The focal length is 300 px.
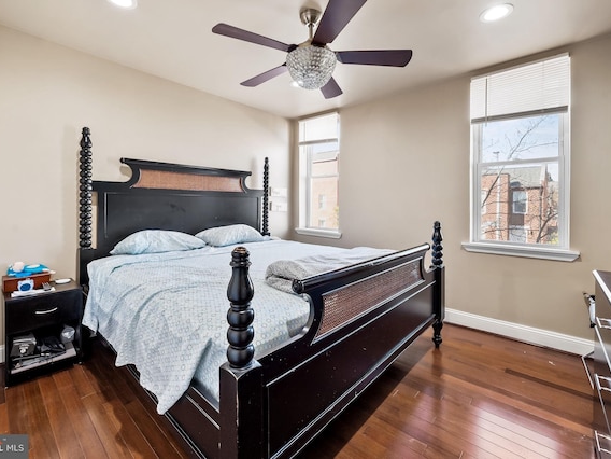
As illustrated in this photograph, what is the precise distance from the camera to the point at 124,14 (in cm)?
215

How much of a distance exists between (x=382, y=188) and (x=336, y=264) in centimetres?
202

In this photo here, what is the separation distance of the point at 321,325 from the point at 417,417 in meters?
1.02

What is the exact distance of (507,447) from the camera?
1.63 metres

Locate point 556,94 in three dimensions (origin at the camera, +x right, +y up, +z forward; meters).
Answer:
(2.20, 1.18, 2.71)

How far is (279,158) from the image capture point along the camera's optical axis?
14.9ft

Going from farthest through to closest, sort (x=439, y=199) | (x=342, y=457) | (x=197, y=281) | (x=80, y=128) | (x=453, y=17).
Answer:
1. (x=439, y=199)
2. (x=80, y=128)
3. (x=453, y=17)
4. (x=197, y=281)
5. (x=342, y=457)

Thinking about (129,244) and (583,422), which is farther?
(129,244)

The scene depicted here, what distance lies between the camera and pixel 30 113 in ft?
7.88

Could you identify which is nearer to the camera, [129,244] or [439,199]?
[129,244]

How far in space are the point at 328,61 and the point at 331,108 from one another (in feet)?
7.53

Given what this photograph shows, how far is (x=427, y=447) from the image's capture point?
1612 millimetres

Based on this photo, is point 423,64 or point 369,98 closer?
point 423,64

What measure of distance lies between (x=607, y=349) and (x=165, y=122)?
382cm

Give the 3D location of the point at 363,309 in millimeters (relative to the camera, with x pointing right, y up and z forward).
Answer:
(326, -457, 1737)

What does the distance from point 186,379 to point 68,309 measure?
1.71 meters

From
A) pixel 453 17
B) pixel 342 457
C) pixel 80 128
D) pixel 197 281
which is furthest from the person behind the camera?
pixel 80 128

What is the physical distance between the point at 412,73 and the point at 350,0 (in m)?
1.89

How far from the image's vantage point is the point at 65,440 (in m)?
1.58

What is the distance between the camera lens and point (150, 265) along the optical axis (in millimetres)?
2313

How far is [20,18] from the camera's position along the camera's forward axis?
219cm

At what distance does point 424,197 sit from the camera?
348 cm

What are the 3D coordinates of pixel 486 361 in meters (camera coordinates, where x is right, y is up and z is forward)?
(1.49, -1.08, 2.53)
